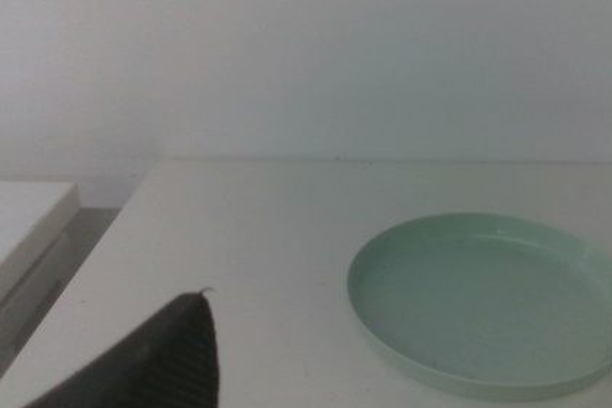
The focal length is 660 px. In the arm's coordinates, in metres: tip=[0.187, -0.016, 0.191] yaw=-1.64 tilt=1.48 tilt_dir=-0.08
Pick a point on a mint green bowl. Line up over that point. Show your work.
Mint green bowl: pixel (490, 296)
Spot straight below the gripper: below the image
Offset right in the image ~ 0.073 m
Offset up in the image ~ 0.265 m
Image right, in the arm's axes = (cos(yaw), sin(yaw)) = (cos(-1.64), sin(-1.64)) = (-0.069, -0.998)
Image up, in the arm's axes = (-sin(yaw), cos(yaw)) = (0.998, -0.069)
Move = offset right * image right + offset up * image up = 0.073 * (-0.069, -0.998) + 0.265 * (0.998, -0.069) = (0.259, -0.091) m
New position = tip + move = (0.187, -0.016) + (0.259, -0.091) = (0.446, -0.107) m
Length of the move = sqrt(0.259**2 + (-0.091)**2) = 0.275 m
Lined up before the move (within 0.02 m)? 0.275 >= 0.02, so no
